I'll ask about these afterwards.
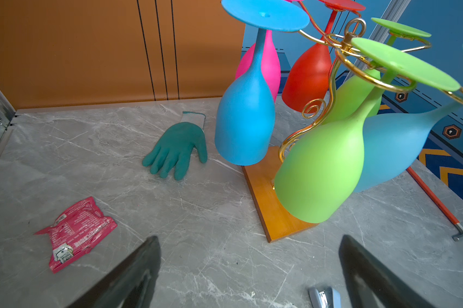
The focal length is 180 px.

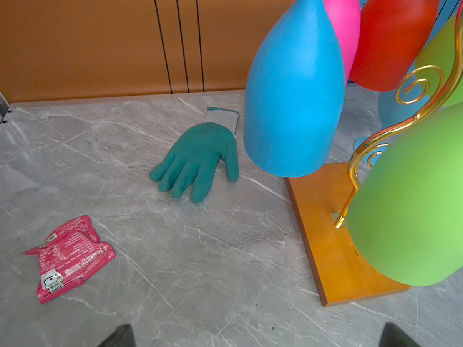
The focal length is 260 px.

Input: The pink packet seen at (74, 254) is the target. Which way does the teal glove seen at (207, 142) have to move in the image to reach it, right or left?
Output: left
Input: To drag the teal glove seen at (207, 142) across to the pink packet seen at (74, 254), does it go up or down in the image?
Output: down
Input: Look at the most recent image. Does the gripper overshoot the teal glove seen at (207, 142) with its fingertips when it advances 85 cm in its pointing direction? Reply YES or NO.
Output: YES
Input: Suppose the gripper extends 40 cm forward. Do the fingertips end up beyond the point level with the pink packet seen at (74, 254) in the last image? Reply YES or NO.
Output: YES
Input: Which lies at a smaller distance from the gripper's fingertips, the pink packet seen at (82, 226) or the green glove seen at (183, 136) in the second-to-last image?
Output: the pink packet
